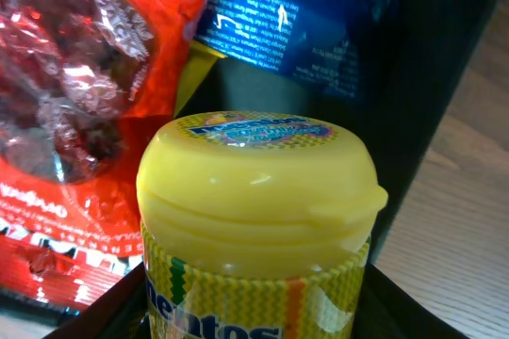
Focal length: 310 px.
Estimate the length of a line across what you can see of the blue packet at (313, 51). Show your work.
Physical size ≈ 8.0 cm
Opposite edges: (220, 51), (393, 51)
Size in pixels = 393 - 220 = 173 px
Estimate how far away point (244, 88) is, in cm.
16.9
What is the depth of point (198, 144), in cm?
6.6
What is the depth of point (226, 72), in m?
0.166
